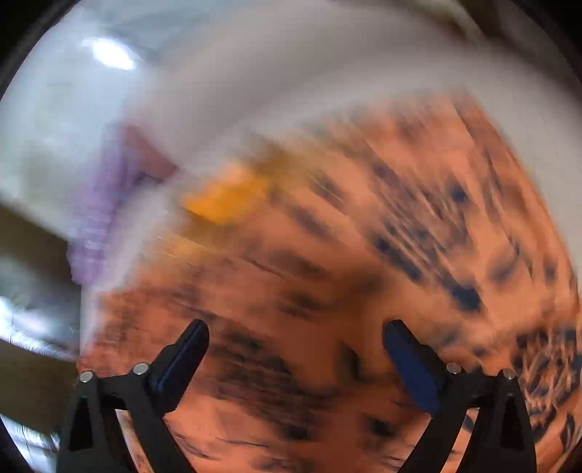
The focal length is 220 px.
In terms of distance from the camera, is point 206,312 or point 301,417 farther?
point 206,312

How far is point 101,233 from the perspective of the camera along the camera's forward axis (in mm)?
366

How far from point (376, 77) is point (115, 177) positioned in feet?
1.723

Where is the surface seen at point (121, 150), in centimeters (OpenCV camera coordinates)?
(-38.0, -22.9, 34.7)

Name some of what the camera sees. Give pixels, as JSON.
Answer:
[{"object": "blurry orange flowered cloth", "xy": [364, 255]}]

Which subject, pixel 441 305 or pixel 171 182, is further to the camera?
pixel 171 182

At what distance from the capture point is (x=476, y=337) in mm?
68

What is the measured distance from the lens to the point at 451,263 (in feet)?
0.289

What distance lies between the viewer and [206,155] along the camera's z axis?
0.324 meters

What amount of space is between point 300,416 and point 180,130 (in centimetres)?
39.3

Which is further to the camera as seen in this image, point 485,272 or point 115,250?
point 115,250

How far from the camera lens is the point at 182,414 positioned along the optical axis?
0.127 m

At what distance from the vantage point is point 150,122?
0.280m

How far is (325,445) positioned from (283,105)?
1.206ft

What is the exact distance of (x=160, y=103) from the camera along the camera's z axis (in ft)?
0.864

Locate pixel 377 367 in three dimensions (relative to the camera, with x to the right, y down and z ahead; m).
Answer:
(0.038, 0.052, 0.087)

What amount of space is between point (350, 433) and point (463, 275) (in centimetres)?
9.1

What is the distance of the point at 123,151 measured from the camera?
1.132 feet
